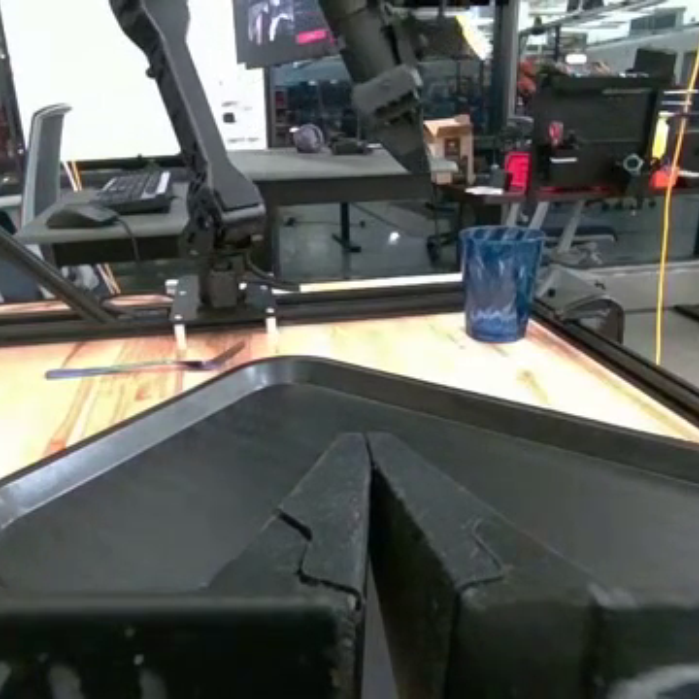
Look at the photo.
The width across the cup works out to 7.1 cm.
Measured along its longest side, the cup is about 12.3 cm.
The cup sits 65.6 cm from the camera.
